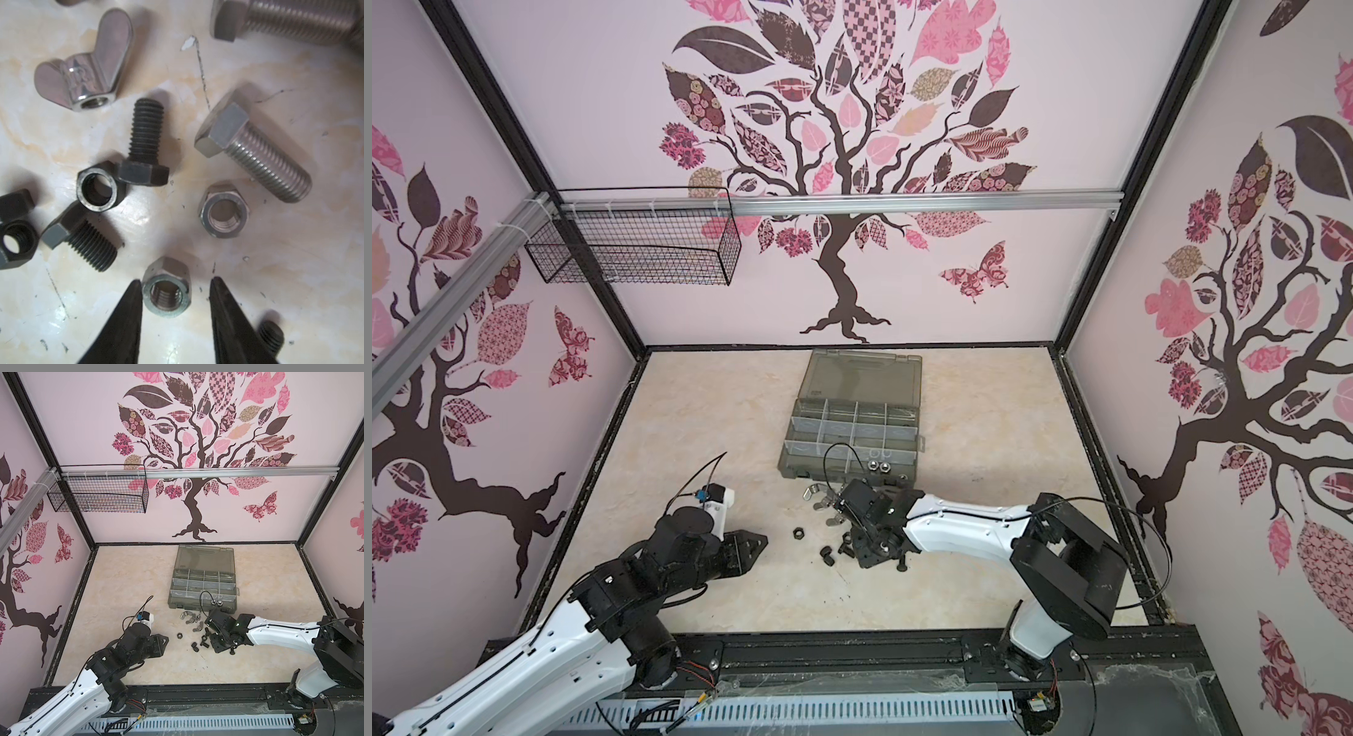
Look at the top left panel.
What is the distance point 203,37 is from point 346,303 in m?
0.144

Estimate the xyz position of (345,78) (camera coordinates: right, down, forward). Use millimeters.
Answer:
(71, -42, 89)

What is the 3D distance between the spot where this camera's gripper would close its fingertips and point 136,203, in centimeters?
4.6

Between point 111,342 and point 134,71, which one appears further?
point 134,71

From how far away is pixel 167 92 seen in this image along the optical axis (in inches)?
3.71

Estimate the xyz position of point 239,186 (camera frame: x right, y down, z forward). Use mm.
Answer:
(29, 2, 102)

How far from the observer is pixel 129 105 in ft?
0.317

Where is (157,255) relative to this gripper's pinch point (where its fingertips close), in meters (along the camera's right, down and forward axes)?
(-0.012, -0.011, 0.016)

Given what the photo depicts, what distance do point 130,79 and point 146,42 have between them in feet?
0.053

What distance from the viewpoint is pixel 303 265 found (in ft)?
0.355

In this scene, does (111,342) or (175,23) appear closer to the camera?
(111,342)

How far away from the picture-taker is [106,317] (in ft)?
0.403

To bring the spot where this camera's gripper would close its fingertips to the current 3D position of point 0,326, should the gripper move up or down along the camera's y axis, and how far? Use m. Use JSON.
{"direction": "down", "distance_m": 0.038}

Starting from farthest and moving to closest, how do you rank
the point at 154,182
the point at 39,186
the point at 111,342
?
the point at 39,186 → the point at 154,182 → the point at 111,342

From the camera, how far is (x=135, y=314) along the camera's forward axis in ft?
0.268

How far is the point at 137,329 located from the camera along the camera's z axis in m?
0.086

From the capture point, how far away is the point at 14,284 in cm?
12.3

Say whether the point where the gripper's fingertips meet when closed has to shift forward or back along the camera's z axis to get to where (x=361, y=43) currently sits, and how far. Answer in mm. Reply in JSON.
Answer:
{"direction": "back", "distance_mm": 19}

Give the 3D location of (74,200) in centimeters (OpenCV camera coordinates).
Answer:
(-5.8, 0.9, 10.9)

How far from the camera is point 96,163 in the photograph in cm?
10.3

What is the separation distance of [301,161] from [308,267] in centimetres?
5.2

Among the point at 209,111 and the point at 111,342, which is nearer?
the point at 111,342

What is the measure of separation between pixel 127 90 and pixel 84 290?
108 mm

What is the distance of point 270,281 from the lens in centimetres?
11.1

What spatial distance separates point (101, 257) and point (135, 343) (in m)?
0.038

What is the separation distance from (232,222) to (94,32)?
10.5 centimetres

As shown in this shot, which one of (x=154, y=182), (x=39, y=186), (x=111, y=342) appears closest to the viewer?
(x=111, y=342)
